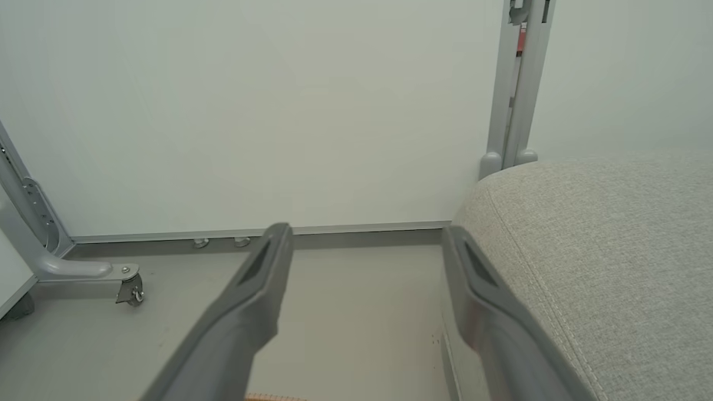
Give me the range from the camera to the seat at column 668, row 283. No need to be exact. 27 centimetres.
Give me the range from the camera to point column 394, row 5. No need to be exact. 61 centimetres.
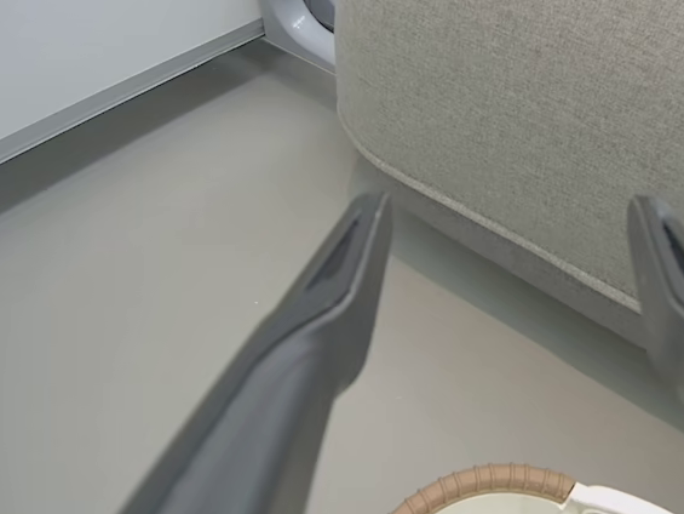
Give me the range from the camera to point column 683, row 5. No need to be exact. 23 centimetres.
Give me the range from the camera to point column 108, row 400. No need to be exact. 46 centimetres.
